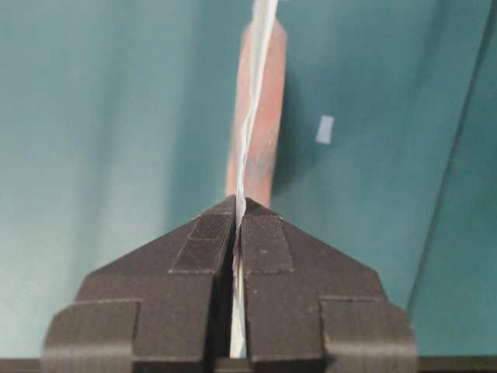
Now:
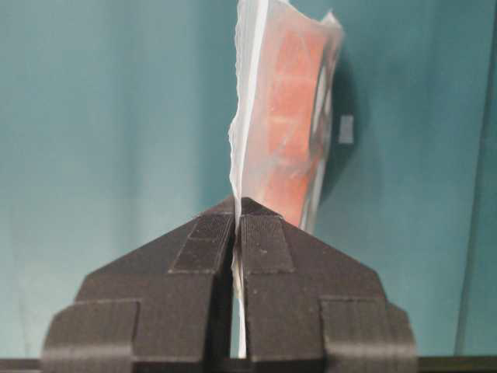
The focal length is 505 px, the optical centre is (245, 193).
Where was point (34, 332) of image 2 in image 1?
out of view
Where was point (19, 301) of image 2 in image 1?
out of view
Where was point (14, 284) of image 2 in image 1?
out of view
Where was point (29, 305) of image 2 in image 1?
out of view
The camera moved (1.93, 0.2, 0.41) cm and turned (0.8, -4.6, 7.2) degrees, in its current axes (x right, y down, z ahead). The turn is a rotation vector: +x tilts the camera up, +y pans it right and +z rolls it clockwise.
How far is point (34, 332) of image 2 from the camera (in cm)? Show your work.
Same point in image 1: out of view, so can't triangulate
Estimated depth ≈ 41.4 cm
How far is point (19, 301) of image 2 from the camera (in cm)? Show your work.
Same point in image 1: out of view, so can't triangulate
Estimated depth ≈ 40.7 cm
